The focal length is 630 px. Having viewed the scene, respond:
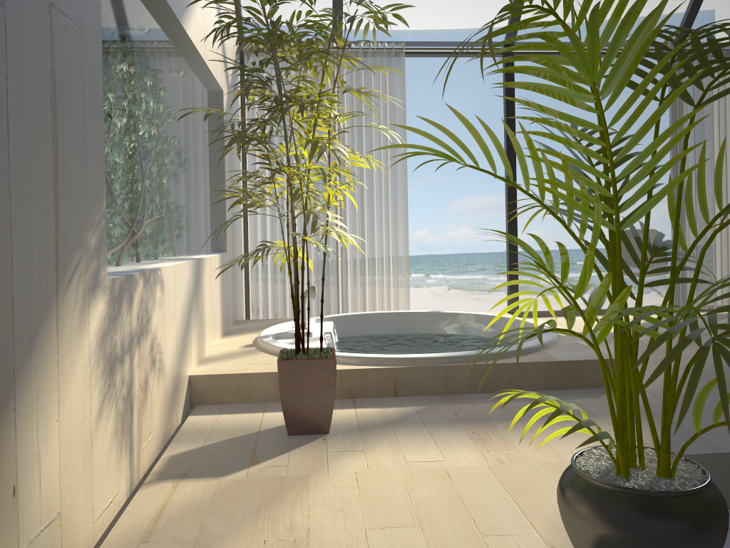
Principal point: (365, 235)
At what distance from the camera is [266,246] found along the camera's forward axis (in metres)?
2.19

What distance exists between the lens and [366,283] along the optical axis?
185 inches

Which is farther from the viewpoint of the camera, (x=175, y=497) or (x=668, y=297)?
(x=175, y=497)

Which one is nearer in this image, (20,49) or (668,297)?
(20,49)

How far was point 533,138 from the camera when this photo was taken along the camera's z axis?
15072 mm

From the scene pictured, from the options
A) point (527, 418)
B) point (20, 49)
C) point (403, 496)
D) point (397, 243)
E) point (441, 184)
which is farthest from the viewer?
point (441, 184)

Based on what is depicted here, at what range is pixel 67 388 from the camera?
1.31m

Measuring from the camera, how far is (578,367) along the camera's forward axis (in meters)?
2.71

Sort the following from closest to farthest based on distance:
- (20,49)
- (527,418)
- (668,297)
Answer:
(20,49)
(668,297)
(527,418)

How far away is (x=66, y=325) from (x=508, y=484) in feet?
3.92

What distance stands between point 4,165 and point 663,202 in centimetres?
1540

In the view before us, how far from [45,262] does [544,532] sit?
1.22m

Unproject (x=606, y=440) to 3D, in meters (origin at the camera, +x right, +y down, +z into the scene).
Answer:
(0.78, 0.66, 2.05)

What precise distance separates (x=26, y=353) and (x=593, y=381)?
2.29 meters

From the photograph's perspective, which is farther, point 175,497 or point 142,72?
point 142,72

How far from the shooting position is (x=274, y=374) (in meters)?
2.60

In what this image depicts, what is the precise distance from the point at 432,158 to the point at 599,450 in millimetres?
14169

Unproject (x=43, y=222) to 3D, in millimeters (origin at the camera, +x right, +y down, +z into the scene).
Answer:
(-619, -25, 1213)

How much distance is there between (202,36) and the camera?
307 cm

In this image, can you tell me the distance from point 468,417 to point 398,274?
2.41m

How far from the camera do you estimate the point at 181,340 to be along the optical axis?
245cm

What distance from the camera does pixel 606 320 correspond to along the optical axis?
1.04 meters

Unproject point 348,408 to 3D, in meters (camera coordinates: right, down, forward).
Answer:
(-0.06, 0.68, 2.49)
